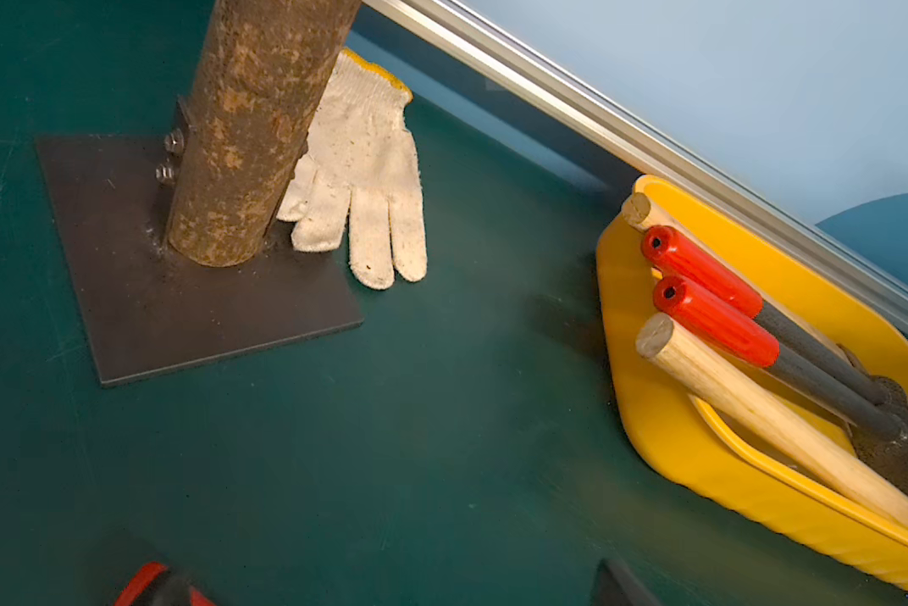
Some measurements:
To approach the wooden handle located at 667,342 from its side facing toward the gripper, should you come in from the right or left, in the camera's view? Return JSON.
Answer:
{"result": "left"}
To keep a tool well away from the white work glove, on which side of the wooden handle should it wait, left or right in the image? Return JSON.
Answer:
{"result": "right"}
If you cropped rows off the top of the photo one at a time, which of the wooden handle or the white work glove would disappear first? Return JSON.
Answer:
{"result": "the white work glove"}
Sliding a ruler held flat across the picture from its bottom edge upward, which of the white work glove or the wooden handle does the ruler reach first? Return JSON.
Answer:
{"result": "the wooden handle"}
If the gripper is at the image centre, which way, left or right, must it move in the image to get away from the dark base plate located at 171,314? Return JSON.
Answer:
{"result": "right"}
